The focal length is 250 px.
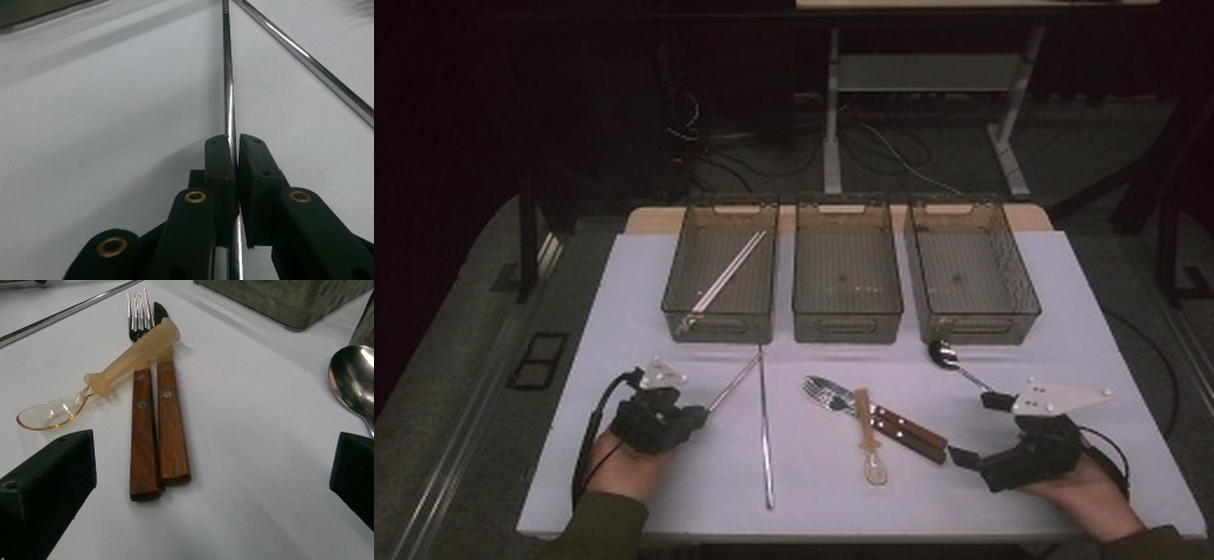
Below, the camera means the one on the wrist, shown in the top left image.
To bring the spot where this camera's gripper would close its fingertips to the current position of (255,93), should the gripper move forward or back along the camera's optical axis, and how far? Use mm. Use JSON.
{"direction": "forward", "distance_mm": 24}

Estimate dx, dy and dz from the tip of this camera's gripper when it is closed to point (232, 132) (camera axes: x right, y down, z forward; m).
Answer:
(0.002, -0.011, 0.010)

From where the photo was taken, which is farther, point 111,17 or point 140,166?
point 111,17

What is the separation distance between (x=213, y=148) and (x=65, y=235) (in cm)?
7.2

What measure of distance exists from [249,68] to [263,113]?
0.097 feet

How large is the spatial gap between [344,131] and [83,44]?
0.150m

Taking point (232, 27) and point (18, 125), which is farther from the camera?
point (232, 27)

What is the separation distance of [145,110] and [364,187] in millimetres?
116

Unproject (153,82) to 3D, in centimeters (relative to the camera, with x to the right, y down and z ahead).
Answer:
(-1.7, -3.1, 13.8)

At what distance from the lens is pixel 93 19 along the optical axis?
15.2cm

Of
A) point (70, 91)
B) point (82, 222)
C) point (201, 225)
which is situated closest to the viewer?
point (201, 225)

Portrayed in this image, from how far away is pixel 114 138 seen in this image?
12.6 cm

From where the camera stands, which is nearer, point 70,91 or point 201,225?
point 201,225

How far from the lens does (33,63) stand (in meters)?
0.140

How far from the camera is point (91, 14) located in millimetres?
153

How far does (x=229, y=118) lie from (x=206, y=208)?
2.82 inches

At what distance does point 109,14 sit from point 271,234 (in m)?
0.148

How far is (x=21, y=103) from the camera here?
0.432ft

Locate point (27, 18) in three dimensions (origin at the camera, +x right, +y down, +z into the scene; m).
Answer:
(-0.084, -0.065, 0.142)

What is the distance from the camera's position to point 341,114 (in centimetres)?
13.2

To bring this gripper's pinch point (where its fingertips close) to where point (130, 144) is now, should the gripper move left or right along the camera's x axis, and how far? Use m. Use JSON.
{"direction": "left", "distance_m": 0.047}

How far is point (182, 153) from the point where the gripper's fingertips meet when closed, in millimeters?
24

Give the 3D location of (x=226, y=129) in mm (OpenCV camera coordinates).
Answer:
(20, -5, 125)

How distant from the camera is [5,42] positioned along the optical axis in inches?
5.69

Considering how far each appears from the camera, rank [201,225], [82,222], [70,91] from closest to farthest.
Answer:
[201,225] → [82,222] → [70,91]

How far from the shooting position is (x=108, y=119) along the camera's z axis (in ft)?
0.424

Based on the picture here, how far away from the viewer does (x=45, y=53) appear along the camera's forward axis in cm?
14.3
